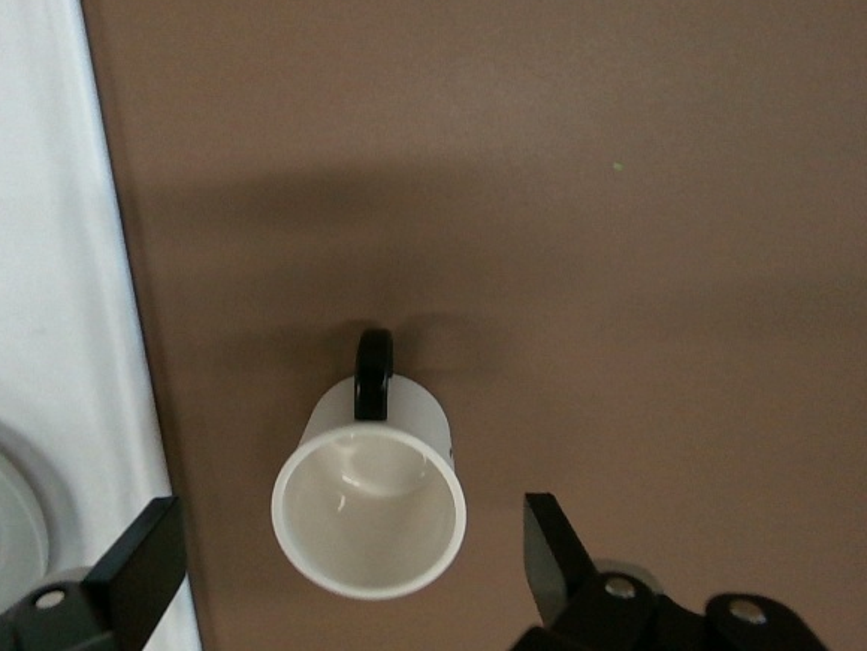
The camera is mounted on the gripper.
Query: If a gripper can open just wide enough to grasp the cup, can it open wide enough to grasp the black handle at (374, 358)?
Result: Yes
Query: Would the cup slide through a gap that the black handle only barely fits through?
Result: No
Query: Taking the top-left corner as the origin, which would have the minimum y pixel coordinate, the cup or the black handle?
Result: The black handle
